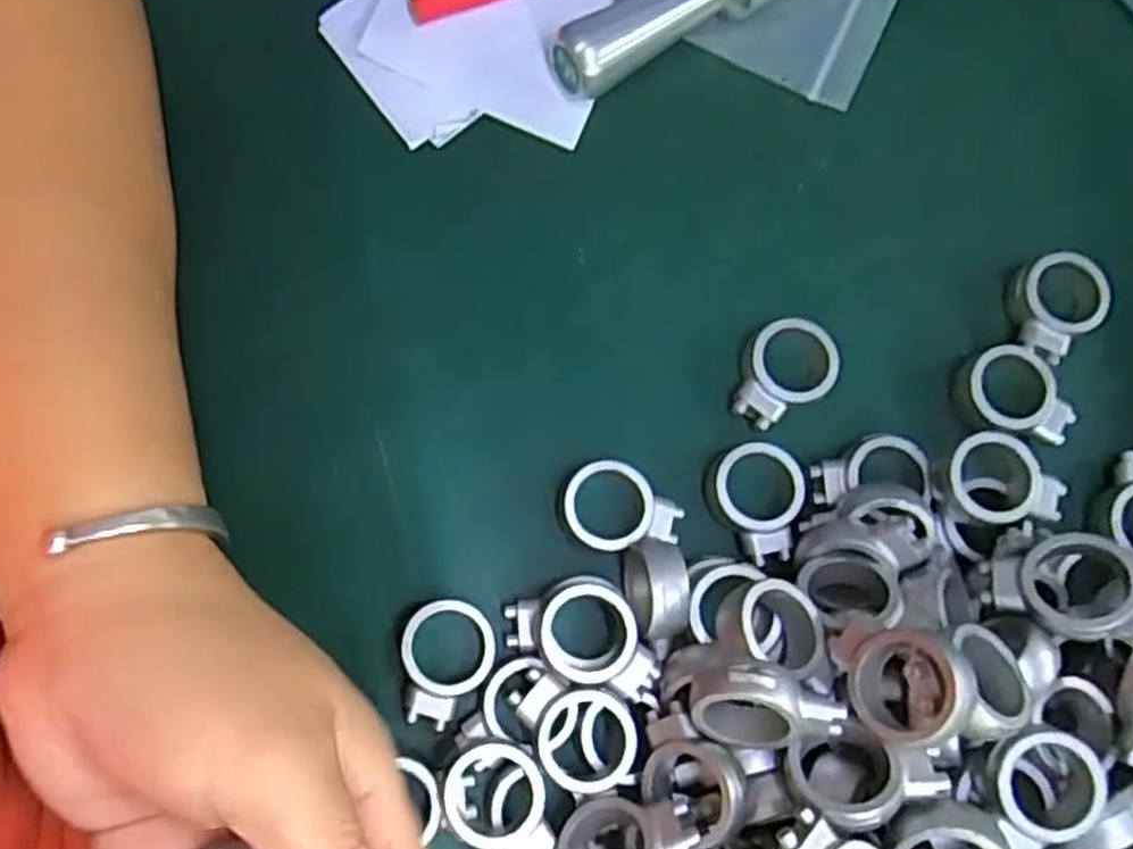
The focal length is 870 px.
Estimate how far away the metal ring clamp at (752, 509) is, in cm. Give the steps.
Endpoints: (758, 440), (758, 566)
Actual size ≈ 3.6 cm
Size in pixels = 566 - 440 = 126 px
Distance from the camera = focal length * actual size / size in pixels = 870 * 3.6 / 126 = 24.9 cm
